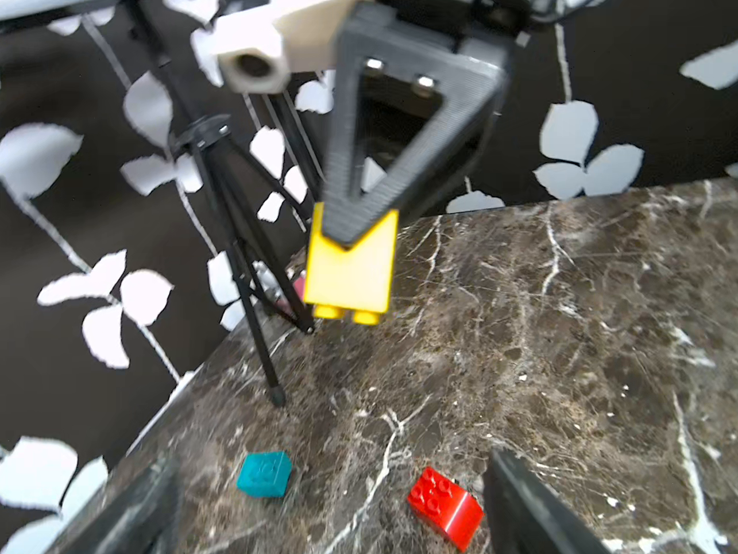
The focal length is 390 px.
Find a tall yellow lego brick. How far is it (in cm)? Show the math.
Location: (350, 276)
Endpoints: (307, 259), (393, 268)
Size in the image = √((393 − 307)² + (268 − 259)²) = 86 px
Actual size ≈ 3.3 cm
Depth = focal length × actual size ÷ size in the image = 390 × 3.3 ÷ 86 = 15.0 cm
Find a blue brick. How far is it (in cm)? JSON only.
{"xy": [265, 472], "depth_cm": 38.9}
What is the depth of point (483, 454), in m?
0.33
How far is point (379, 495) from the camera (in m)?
0.34
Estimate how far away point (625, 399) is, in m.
0.32
